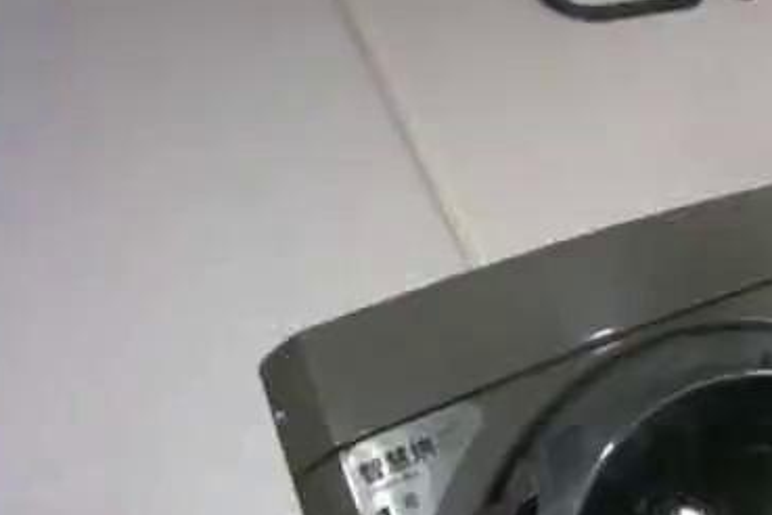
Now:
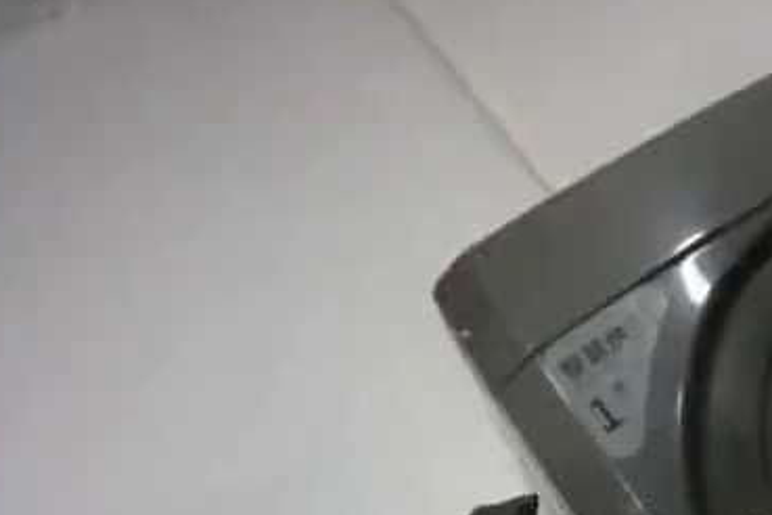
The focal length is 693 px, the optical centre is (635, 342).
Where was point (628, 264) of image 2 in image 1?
[458, 377]
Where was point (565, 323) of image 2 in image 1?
[377, 425]
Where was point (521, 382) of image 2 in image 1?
[320, 475]
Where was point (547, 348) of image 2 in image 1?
[352, 447]
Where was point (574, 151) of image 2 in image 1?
[496, 226]
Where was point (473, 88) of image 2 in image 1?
[413, 145]
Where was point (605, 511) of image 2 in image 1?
out of view
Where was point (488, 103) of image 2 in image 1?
[423, 162]
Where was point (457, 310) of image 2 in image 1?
[279, 390]
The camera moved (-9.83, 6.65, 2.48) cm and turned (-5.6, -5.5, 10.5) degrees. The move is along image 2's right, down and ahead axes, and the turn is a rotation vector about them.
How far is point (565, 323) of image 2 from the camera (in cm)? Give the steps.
Same point in image 1: (377, 425)
Lens distortion: small
With the camera's turn undone = (377, 425) rotated by (5.6, 5.5, -10.5) degrees = (465, 394)
Disparity in x = 465 - 565 = -100 px
Pixels from centre = 465 - 635 = -170 px
Depth = (focal length * move right - pixels from centre * move ahead) / disparity = (693 * (-9.83) - (-170) * 2.48) / (-100) = (-6812.19 - (-421.6)) / (-100) = -6390.59 / (-100) = 63.9 cm
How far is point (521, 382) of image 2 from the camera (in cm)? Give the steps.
Same point in image 1: (320, 475)
Lens distortion: small
With the camera's turn undone = (320, 475) rotated by (5.6, 5.5, -10.5) degrees = (423, 449)
Disparity in x = 423 - 521 = -98 px
Pixels from centre = 423 - 635 = -212 px
Depth = (focal length * move right - pixels from centre * move ahead) / disparity = (693 * (-9.83) - (-212) * 2.48) / (-98) = (-6812.19 - (-525.76)) / (-98) = -6286.43 / (-98) = 64.1 cm
